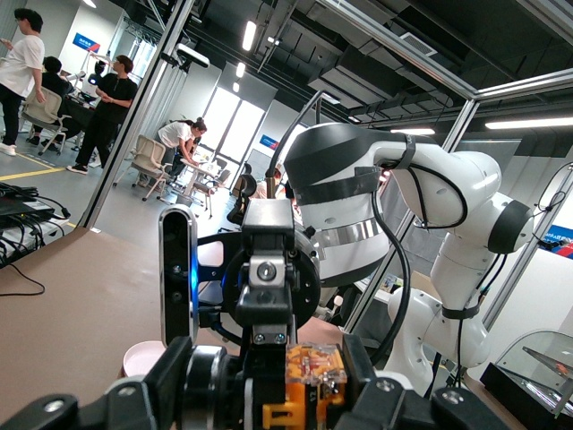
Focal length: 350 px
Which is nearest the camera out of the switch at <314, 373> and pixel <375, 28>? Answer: switch at <314, 373>
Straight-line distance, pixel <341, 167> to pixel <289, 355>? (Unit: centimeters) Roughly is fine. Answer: 29
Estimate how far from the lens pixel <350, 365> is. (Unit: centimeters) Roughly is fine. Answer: 13
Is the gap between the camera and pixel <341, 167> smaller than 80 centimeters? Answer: Yes.
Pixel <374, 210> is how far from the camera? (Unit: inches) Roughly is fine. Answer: 16
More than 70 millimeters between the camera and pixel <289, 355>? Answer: Yes.
